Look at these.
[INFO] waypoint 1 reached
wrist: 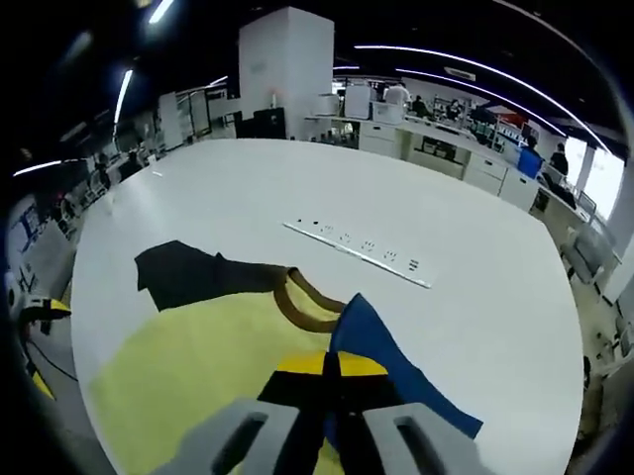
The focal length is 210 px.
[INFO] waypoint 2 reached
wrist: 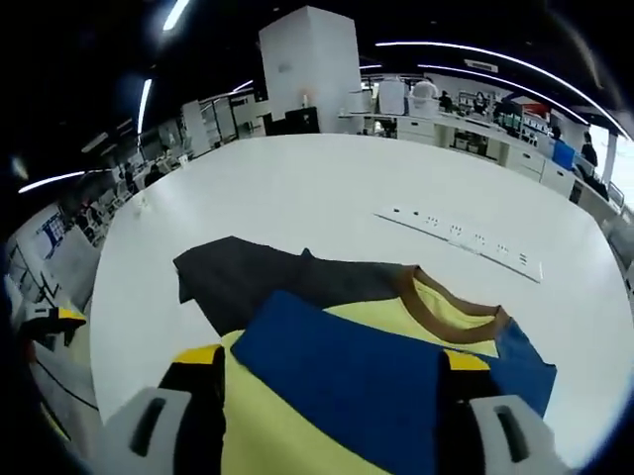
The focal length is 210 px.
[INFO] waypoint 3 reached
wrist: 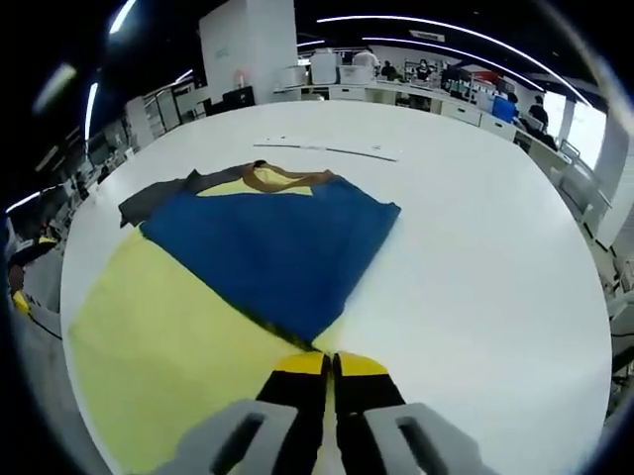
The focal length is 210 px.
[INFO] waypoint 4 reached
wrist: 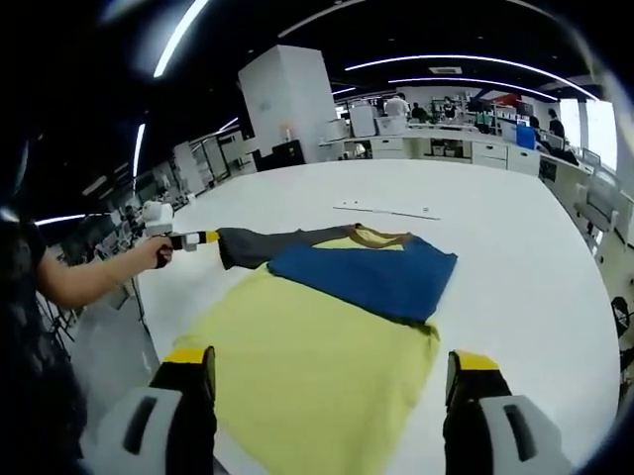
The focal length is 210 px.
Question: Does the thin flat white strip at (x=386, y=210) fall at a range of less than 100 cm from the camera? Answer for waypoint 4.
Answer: Yes

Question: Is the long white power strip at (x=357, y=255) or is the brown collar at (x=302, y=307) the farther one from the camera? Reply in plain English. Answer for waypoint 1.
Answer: Of the long white power strip at (x=357, y=255) and the brown collar at (x=302, y=307), the more remote from the camera is the long white power strip.

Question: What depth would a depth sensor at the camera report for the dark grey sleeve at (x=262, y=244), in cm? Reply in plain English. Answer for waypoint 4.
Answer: The camera's distance to the dark grey sleeve at (x=262, y=244) comes out to 48.5 cm.

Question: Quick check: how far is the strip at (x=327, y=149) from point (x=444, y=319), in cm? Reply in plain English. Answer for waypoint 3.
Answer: From the strip at (x=327, y=149) to point (x=444, y=319) it is 31.2 cm.

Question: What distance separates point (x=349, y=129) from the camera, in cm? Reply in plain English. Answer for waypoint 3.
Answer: The picture puts point (x=349, y=129) at a depth of 40.6 cm.

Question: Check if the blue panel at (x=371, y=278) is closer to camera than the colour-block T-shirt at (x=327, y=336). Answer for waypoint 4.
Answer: No

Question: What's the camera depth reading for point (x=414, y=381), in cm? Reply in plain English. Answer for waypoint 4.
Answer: Point (x=414, y=381) sits 17.7 cm from the camera.

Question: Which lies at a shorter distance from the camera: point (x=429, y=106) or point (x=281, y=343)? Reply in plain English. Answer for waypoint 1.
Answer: When point (x=429, y=106) and point (x=281, y=343) are compared by distance to the camera, the closer is point (x=281, y=343).

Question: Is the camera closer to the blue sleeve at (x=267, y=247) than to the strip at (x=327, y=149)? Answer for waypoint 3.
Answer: Yes

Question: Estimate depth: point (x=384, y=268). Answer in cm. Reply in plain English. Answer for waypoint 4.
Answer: The camera's distance to point (x=384, y=268) comes out to 32.8 cm.

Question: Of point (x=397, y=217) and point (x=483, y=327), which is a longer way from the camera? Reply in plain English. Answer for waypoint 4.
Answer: Measured from the camera, the farther of point (x=397, y=217) and point (x=483, y=327) is point (x=397, y=217).

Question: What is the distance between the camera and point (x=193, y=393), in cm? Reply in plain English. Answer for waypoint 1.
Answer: The range from the camera to point (x=193, y=393) is 16.5 cm.

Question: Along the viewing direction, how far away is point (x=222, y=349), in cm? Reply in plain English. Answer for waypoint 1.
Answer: The camera is separated from point (x=222, y=349) by 21.1 cm.

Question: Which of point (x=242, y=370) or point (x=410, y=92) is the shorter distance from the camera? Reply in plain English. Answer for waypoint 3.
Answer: Weighing point (x=242, y=370) against point (x=410, y=92) for camera distance, the nearer is point (x=242, y=370).

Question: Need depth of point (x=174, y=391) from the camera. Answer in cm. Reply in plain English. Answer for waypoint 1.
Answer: Point (x=174, y=391) lies at roughly 16.0 cm from the camera.

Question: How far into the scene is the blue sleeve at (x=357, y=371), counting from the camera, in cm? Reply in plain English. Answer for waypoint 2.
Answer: The range from the camera to the blue sleeve at (x=357, y=371) is 15.3 cm.

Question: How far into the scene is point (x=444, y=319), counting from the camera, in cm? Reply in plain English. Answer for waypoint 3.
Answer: The distance between the lens and point (x=444, y=319) is 12.9 cm.

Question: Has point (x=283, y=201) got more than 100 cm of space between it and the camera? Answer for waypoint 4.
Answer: No

